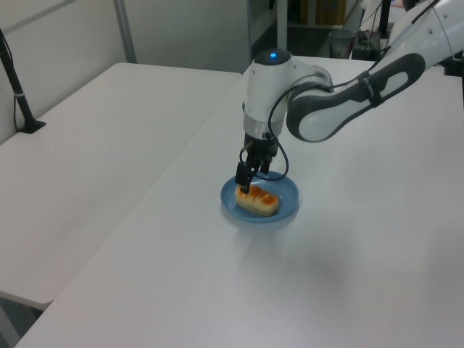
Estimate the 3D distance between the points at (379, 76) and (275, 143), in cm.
28.5
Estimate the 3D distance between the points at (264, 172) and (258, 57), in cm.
34.1
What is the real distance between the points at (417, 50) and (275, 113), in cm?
28.7
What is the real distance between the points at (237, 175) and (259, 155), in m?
0.067
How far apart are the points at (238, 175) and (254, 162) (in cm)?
4.8
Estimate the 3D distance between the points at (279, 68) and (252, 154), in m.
0.220
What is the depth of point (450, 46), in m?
0.779
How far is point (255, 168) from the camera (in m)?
1.015
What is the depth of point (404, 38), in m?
0.769
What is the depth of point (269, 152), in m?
0.984
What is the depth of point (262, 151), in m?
0.975
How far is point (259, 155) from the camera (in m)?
0.983
